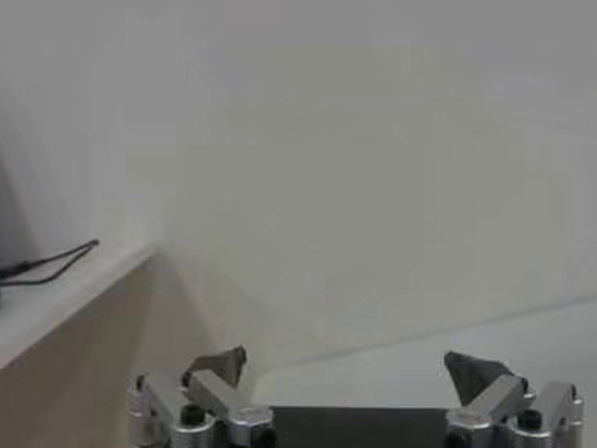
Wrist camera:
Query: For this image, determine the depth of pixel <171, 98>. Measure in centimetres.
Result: 60.9 centimetres
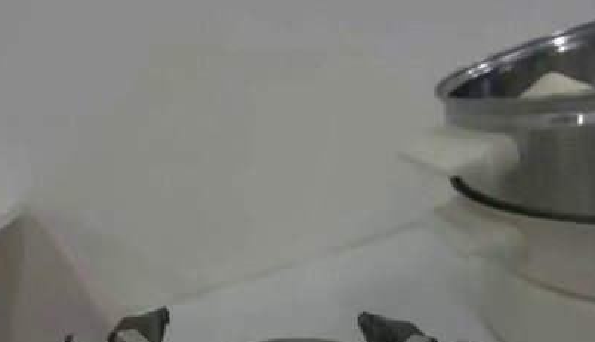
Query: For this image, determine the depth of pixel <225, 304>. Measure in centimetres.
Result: 62.5 centimetres
